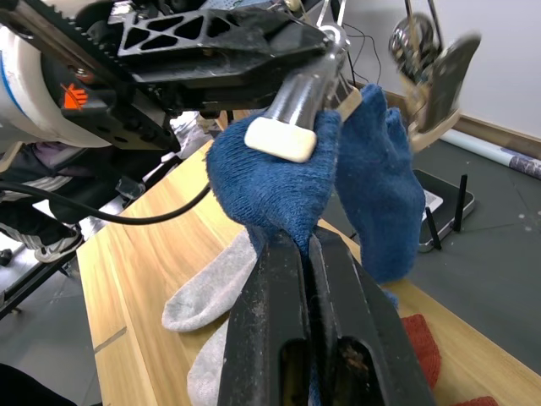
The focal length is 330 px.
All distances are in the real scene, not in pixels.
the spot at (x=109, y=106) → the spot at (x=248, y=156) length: 5cm
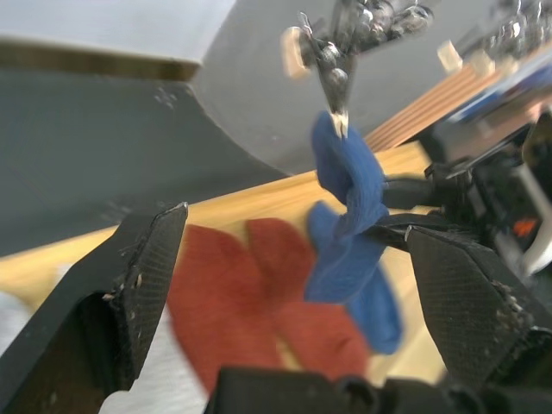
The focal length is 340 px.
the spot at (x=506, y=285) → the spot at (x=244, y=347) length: 23cm
